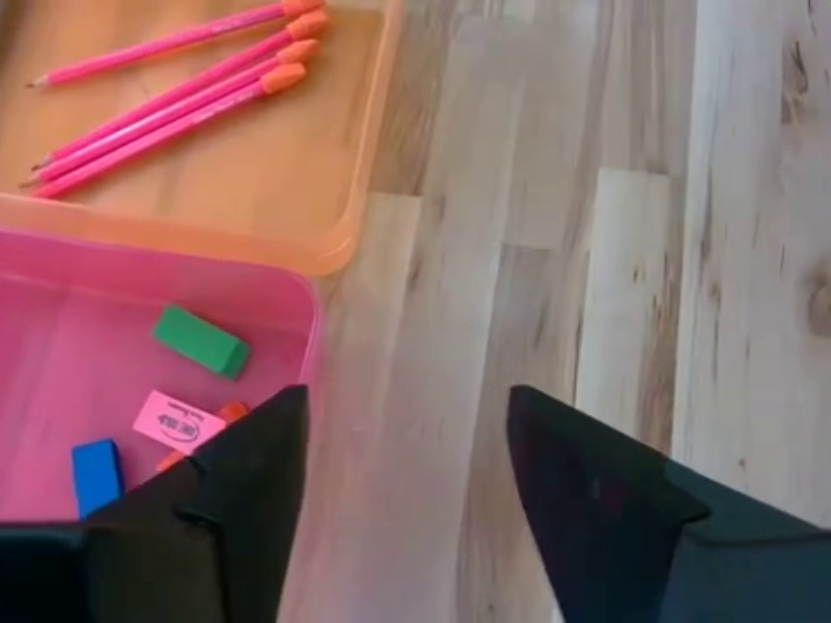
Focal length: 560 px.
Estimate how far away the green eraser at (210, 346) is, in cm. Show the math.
Actual span ~ 4.9 cm
Endpoints: (159, 319), (243, 364)
Span in the image = sqrt((243 - 159)**2 + (364 - 319)**2) = 95 px
Distance = focal length * actual span / span in the image = 560 * 4.9 / 95 = 28.9 cm
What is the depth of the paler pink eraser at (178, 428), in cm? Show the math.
Actual span ~ 2.0 cm
Endpoints: (171, 445), (188, 405)
Span in the image = sqrt((188 - 171)**2 + (445 - 405)**2) = 43 px
Distance = focal length * actual span / span in the image = 560 * 2.0 / 43 = 26.0 cm
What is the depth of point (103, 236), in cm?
26.5
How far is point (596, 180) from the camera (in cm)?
28.7
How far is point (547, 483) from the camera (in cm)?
8.8
